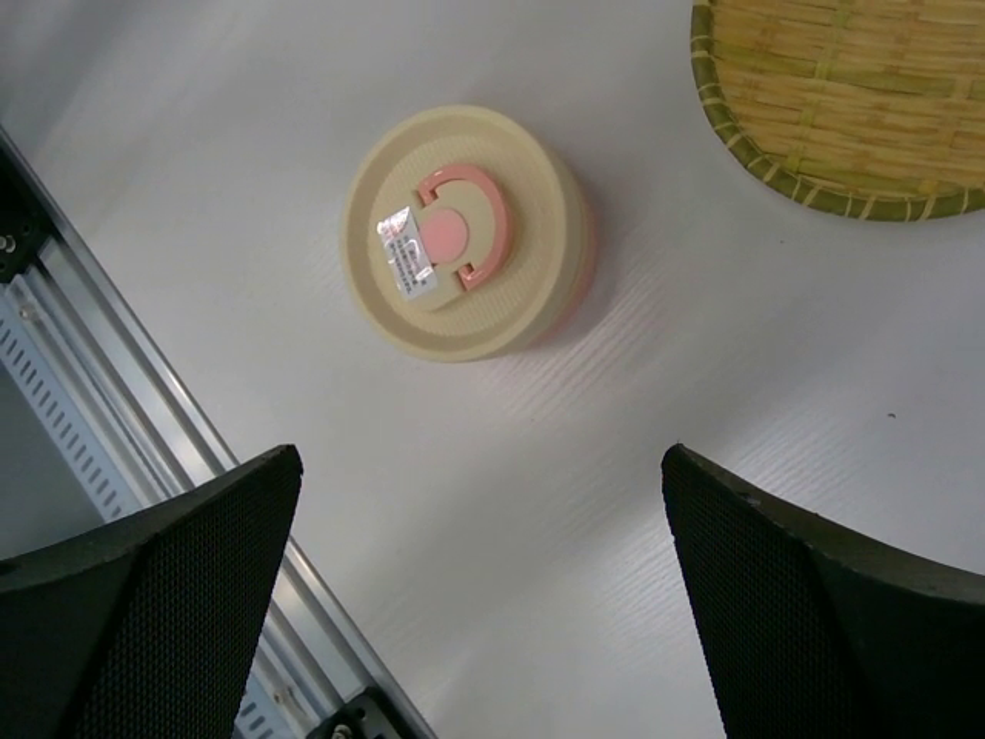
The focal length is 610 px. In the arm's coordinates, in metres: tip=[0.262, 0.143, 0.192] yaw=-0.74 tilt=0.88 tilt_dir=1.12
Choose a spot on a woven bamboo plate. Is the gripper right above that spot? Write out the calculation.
Woven bamboo plate: at (847, 100)
Going straight down, the gripper lands at: (594, 400)
Gap right in the image ≈ 0.112 m
Gap up in the image ≈ 0.138 m
Image right, in the arm's axes = (cos(yaw), sin(yaw)) = (cos(-0.74), sin(-0.74)) = (0.738, -0.674)
Image up, in the arm's axes = (-sin(yaw), cos(yaw)) = (0.674, 0.738)
Move = gap right * image right + gap up * image up = 0.112 * (0.738, -0.674) + 0.138 * (0.674, 0.738) = (0.176, 0.026) m
Goal = tip + move = (0.262, 0.143) + (0.176, 0.026) = (0.438, 0.169) m
Length of the move = sqrt(0.176^2 + 0.026^2) = 0.178 m
Lined up (within 0.02 m)? 0.178 >= 0.02, so no
